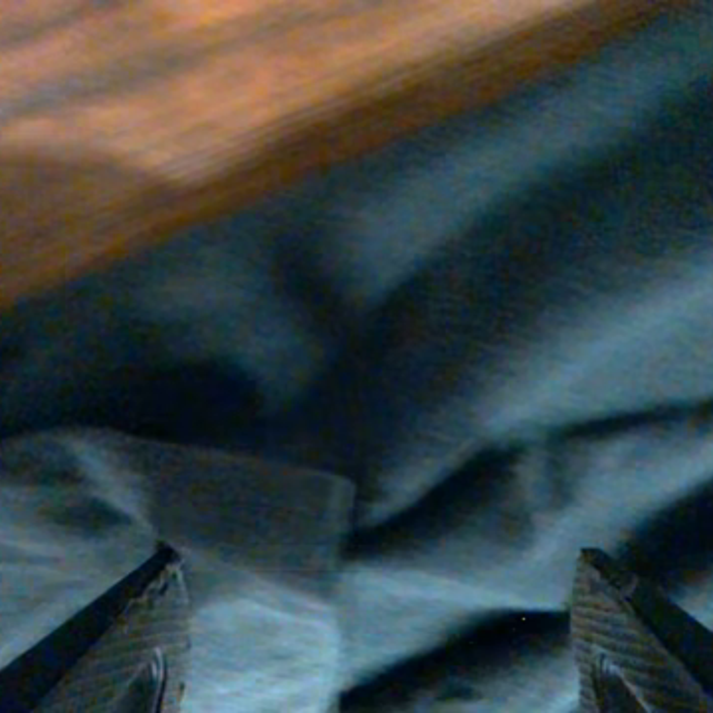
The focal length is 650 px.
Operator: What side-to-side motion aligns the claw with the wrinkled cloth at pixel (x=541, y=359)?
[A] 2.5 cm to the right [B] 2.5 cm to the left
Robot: [A]
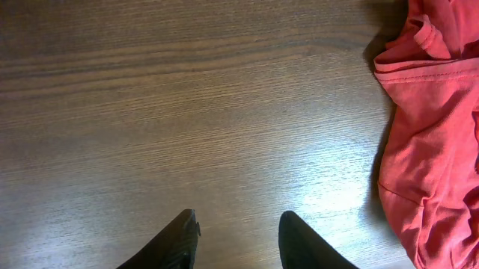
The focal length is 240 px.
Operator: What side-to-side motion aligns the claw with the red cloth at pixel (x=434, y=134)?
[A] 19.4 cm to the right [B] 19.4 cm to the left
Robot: [A]
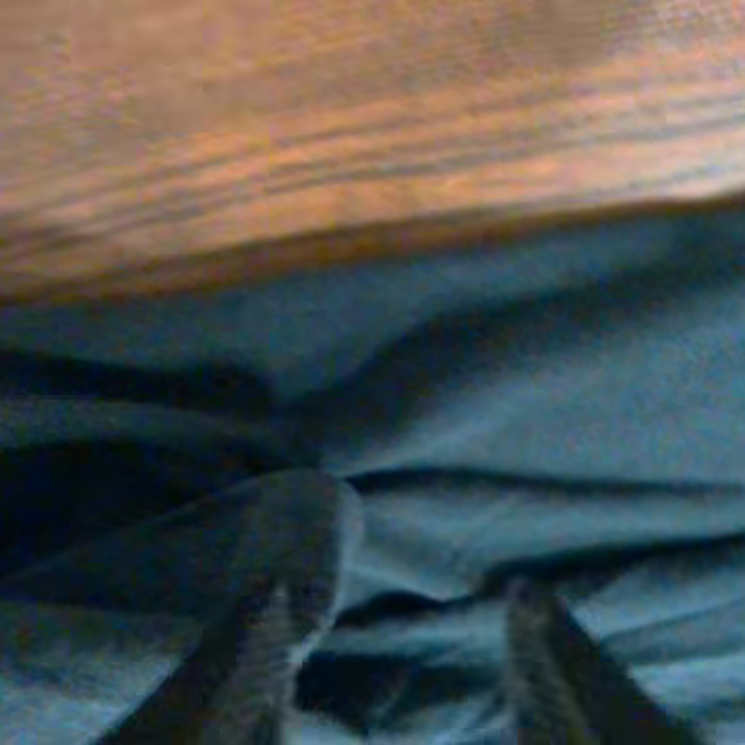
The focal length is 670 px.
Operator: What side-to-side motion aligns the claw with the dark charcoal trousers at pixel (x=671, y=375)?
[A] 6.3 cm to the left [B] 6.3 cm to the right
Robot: [B]
